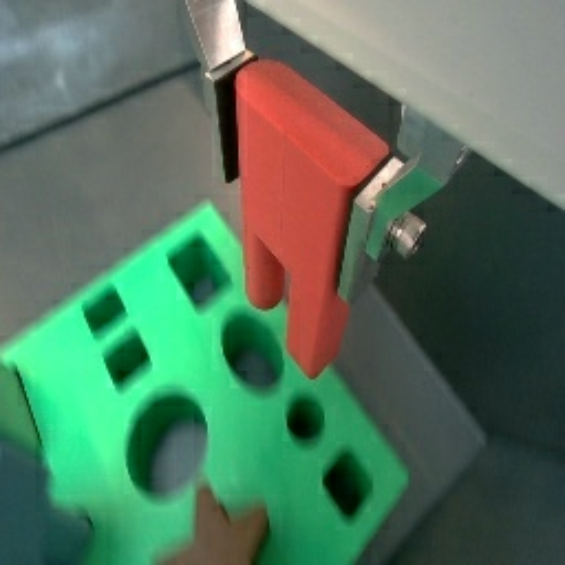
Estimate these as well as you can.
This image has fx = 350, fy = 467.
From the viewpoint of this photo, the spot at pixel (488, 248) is 9.6 inches away.
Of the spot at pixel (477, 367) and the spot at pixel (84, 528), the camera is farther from the spot at pixel (477, 367).
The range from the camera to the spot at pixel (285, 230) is 5.5 inches.
